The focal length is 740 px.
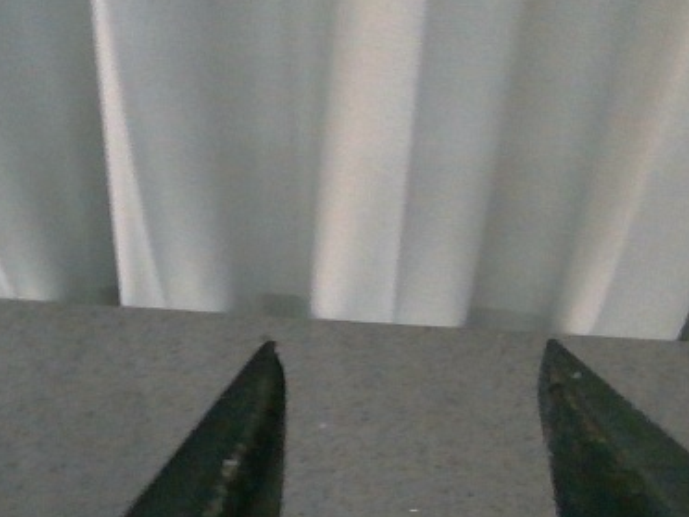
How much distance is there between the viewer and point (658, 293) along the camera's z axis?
551 mm

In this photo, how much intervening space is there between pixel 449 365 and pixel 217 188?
215mm

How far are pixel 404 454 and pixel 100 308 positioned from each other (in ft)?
0.888

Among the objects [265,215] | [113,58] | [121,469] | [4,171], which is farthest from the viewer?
[265,215]

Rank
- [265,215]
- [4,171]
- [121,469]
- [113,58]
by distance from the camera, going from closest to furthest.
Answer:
[113,58] → [121,469] → [4,171] → [265,215]

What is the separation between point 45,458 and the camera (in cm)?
47.3

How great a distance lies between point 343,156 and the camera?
19.46 inches

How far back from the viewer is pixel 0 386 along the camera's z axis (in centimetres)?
52.0

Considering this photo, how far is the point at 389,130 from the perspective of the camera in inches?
18.38

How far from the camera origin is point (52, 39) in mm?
476

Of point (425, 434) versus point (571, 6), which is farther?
point (425, 434)

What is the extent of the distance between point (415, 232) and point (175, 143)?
17.9 centimetres

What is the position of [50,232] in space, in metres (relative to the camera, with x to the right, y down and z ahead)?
(-0.226, -0.020, 0.565)

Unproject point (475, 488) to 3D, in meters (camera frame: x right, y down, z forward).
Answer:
(0.081, 0.142, 0.469)

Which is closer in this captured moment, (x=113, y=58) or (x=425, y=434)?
(x=113, y=58)

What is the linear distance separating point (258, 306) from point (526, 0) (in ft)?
1.060

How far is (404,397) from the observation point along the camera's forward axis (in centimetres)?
53.0

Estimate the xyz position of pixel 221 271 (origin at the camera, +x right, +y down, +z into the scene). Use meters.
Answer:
(-0.095, 0.009, 0.573)

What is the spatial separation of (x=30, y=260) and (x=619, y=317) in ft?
1.490

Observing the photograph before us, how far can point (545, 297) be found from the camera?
23.52 inches

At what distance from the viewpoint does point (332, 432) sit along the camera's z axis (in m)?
0.502

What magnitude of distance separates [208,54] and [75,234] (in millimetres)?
208

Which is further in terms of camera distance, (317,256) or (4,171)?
(317,256)
